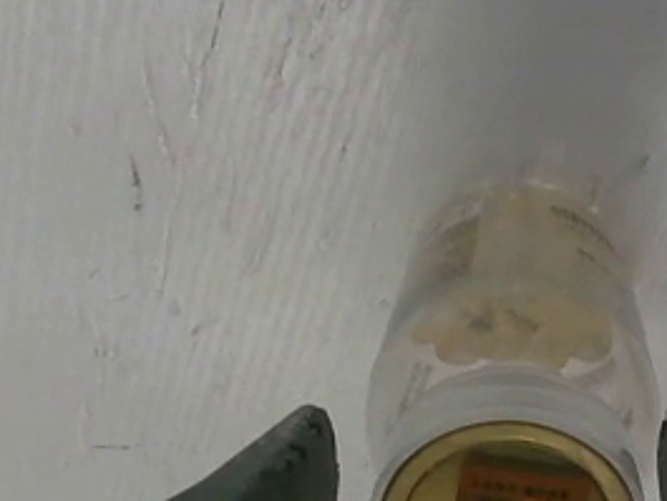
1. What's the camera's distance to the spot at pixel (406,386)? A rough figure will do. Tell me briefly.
That's 15 centimetres.
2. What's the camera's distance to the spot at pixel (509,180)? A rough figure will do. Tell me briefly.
That's 21 centimetres.
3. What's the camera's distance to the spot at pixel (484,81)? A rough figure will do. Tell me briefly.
That's 21 centimetres.
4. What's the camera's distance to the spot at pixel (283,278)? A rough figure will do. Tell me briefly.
That's 23 centimetres.
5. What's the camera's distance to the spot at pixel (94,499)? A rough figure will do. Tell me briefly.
That's 26 centimetres.
